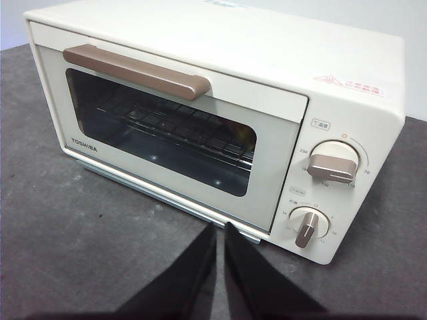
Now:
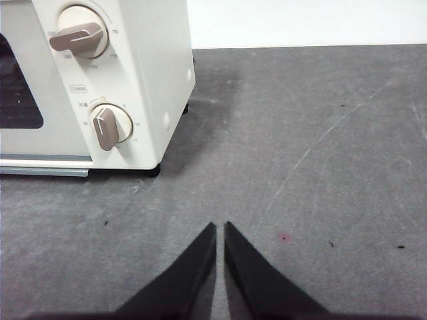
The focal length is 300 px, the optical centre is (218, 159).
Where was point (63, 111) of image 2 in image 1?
[269, 196]
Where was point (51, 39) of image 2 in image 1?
[311, 166]
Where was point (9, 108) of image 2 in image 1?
[221, 175]
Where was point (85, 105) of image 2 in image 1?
[295, 202]
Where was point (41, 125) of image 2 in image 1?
[241, 196]
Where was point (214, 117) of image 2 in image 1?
[364, 201]
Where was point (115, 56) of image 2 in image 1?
[353, 186]
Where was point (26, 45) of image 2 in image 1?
[271, 146]
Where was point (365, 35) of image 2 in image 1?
out of view
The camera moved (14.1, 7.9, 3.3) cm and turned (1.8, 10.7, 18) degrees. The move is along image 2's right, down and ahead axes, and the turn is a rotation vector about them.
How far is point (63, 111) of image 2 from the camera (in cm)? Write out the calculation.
In image 1: (269, 196)
Lens distortion: small
With the camera's turn undone = (269, 196) rotated by (-1.8, -10.7, -18) degrees = (224, 196)
Shift in x = 224 - 63 = 161 px
Pixels from centre = 224 - 218 = 6 px
Depth = (focal length * move right - pixels from centre * move ahead) / shift = (300 * 14.1 - 6 * 3.3) / 161 = (4230 - 19.8) / 161 = 4210.2 / 161 = 26.2 cm
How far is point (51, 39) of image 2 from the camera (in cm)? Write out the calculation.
In image 1: (311, 166)
Lens distortion: small
With the camera's turn undone = (311, 166) rotated by (-1.8, -10.7, -18) degrees = (252, 155)
Shift in x = 252 - 51 = 201 px
Pixels from centre = 252 - 218 = 34 px
Depth = (focal length * move right - pixels from centre * move ahead) / shift = (300 * 14.1 - 34 * 3.3) / 201 = (4230 - 112.2) / 201 = 4117.8 / 201 = 20.5 cm
